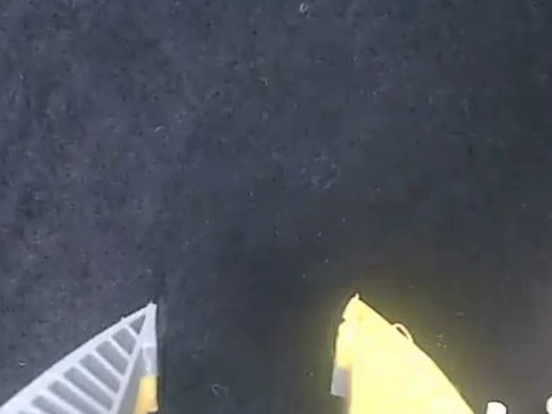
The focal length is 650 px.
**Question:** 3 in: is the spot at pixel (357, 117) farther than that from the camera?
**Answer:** Yep

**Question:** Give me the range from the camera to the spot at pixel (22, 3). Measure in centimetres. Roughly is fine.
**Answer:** That's 14 cm.

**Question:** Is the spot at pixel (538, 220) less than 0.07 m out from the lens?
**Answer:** Nope

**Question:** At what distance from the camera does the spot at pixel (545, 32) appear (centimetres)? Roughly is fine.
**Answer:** 15 cm from the camera.

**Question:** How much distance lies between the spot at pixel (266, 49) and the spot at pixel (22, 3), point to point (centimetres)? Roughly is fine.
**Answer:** I'd say 5 cm.

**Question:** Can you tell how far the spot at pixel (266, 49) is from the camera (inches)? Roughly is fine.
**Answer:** Looks like 6 in.

